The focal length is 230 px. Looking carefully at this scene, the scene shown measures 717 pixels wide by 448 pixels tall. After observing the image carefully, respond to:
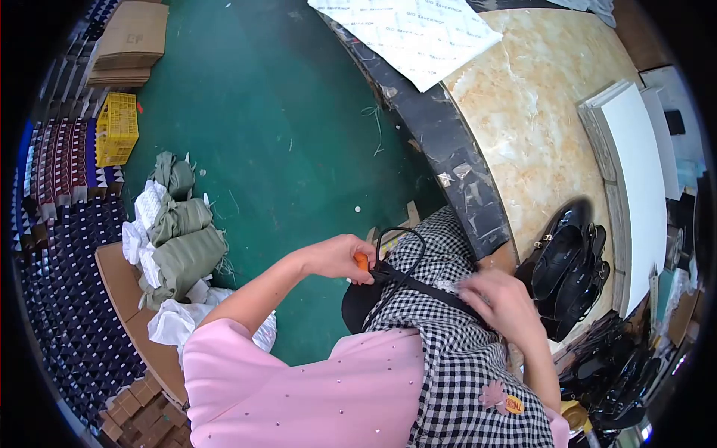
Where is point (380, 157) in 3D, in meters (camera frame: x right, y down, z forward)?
(0.083, -0.339, 1.040)

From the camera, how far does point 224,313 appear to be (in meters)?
0.255

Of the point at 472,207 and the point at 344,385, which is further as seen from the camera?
the point at 472,207

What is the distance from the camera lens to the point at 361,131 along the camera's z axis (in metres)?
1.028

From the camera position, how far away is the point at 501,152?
0.313m

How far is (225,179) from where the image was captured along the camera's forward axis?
1.184m

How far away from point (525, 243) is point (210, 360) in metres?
0.498

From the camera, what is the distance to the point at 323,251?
336 mm

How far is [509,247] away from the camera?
0.354 meters

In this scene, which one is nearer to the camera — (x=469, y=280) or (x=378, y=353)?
(x=378, y=353)

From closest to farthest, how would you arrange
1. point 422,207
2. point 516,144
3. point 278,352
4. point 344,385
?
point 344,385, point 516,144, point 422,207, point 278,352

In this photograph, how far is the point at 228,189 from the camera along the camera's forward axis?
1201 millimetres

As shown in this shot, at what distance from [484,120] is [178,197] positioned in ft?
6.111

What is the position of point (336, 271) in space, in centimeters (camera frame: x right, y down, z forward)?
(-4.0, 6.2, 33.8)

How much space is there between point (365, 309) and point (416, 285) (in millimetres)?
100

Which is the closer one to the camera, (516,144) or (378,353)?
(378,353)

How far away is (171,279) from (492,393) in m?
1.325

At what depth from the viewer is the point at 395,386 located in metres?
0.159

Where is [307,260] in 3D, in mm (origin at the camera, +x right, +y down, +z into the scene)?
(-79, 44, 322)

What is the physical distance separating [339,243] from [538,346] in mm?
343

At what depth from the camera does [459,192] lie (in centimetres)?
34.9

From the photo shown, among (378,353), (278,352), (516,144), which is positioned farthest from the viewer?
(278,352)

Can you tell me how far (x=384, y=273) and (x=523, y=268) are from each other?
0.849 ft
